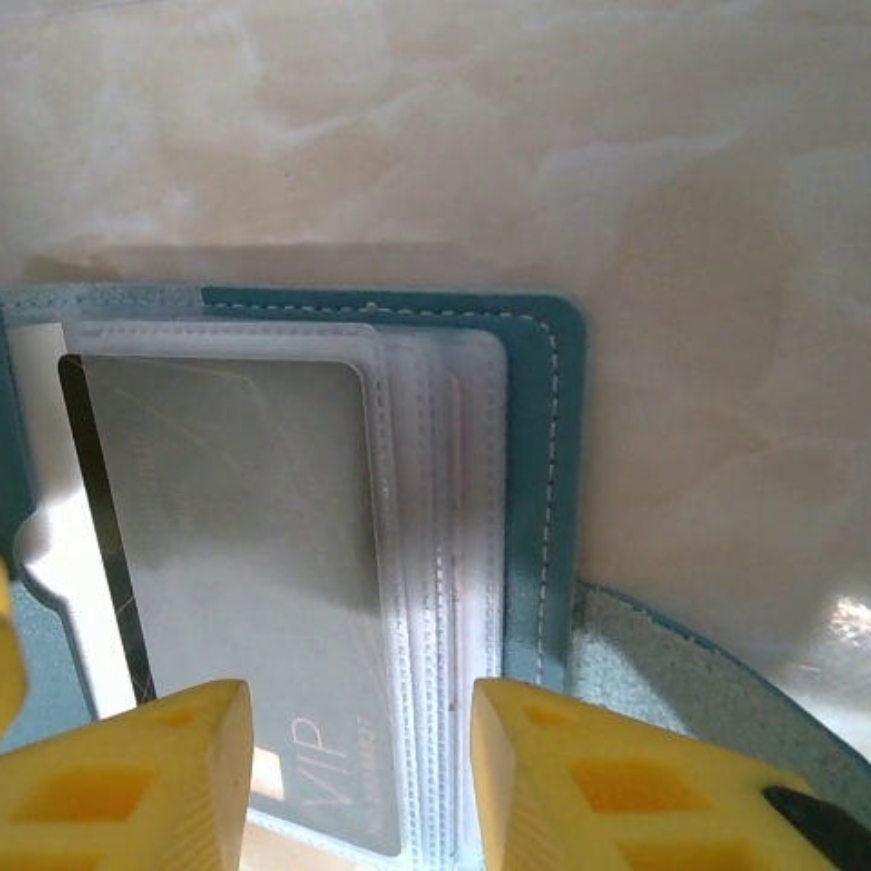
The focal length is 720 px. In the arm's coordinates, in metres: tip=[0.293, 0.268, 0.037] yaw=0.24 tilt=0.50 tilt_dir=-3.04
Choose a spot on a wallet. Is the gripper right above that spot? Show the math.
Wallet: at (307, 494)
Where the gripper would land: (411, 646)
Offset right in the picture ≈ -0.016 m
Offset up in the picture ≈ 0.022 m
Picture right, in the arm's axes = (cos(yaw), sin(yaw)) = (cos(0.24), sin(0.24)) = (0.971, 0.238)
Picture up, in the arm's axes = (-sin(yaw), cos(yaw)) = (-0.238, 0.971)
Move = offset right × picture right + offset up × picture up = -0.016 × (0.971, 0.238) + 0.022 × (-0.238, 0.971) = (-0.021, 0.018) m
Goal = tip + move = (0.293, 0.268) + (-0.021, 0.018) = (0.272, 0.286) m
Distance to move = √((-0.021)² + 0.018²) = 0.028 m
Lined up (within 0.02 m)? 0.028 ≥ 0.02, so no
